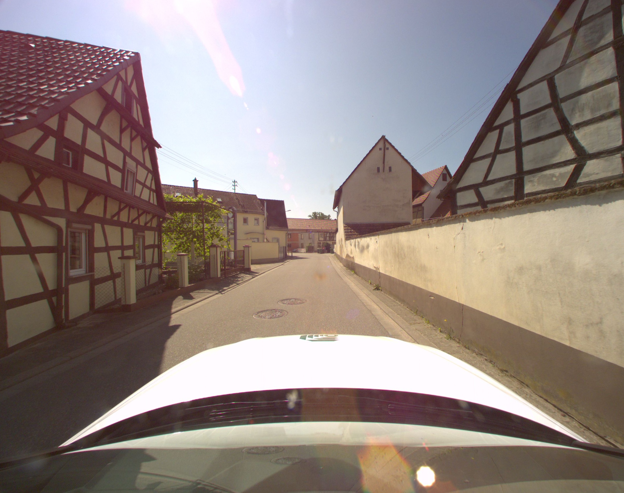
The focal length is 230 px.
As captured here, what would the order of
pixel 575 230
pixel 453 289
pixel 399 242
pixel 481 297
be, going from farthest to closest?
pixel 399 242
pixel 453 289
pixel 481 297
pixel 575 230

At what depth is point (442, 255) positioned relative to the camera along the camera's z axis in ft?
12.7

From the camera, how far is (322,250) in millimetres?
50340

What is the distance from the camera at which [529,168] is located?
7.17 m

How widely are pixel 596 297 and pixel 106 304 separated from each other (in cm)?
878

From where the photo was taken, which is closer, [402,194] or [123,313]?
[123,313]

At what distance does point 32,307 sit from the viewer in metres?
4.07

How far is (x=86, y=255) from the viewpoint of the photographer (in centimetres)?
552

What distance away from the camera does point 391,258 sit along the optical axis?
6.55m

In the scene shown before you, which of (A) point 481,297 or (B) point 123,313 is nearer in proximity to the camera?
(A) point 481,297

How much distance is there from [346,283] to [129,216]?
25.7 ft

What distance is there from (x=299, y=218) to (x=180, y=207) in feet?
210

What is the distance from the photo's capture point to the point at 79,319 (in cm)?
514

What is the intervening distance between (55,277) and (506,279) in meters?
7.32

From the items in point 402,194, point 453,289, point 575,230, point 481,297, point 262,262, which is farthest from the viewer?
point 262,262

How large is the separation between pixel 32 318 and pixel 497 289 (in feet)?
23.1

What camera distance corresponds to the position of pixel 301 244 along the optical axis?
217 ft

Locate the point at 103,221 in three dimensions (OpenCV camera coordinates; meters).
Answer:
(-5.36, -0.64, 6.12)

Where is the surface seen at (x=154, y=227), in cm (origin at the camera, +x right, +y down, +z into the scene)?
(-642, -75, 968)

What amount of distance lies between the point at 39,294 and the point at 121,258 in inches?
70.5

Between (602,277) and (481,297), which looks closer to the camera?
(602,277)

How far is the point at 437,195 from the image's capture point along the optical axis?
9.67 meters

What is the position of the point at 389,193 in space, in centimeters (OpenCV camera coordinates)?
(571, -382, 1706)
